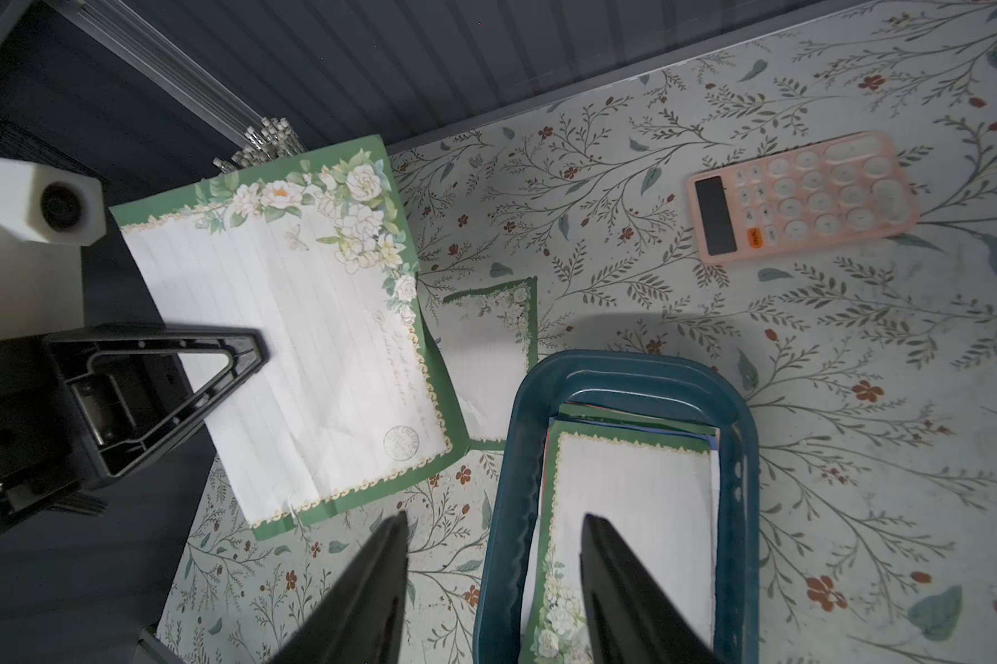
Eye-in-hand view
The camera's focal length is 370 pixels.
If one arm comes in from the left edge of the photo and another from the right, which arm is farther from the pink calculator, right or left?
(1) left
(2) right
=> (1) left
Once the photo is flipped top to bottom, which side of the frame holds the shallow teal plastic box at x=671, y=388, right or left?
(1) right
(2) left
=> (1) right
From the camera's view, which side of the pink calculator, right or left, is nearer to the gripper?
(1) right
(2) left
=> (2) left
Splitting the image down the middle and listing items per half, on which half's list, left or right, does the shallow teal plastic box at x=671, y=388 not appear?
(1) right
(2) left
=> (2) left
